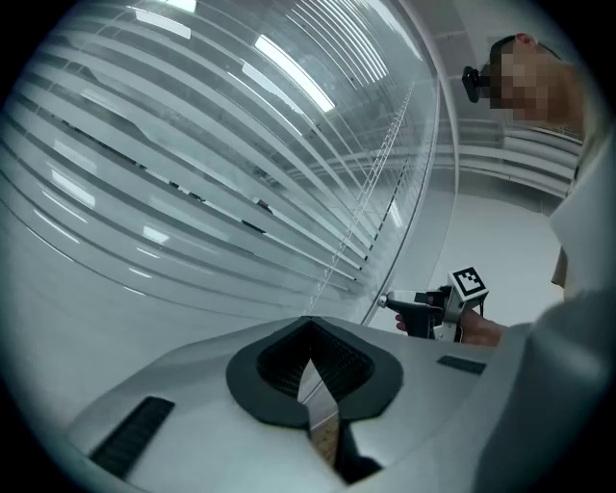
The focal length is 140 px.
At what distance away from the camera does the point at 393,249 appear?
317 millimetres

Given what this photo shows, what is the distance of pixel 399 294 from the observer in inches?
9.67

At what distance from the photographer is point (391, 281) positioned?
321mm

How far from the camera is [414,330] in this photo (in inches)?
8.71

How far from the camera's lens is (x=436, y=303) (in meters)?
0.196

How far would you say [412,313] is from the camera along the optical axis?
0.750 feet

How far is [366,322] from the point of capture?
310mm

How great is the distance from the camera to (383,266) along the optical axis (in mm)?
317

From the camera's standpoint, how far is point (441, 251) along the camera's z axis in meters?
1.096
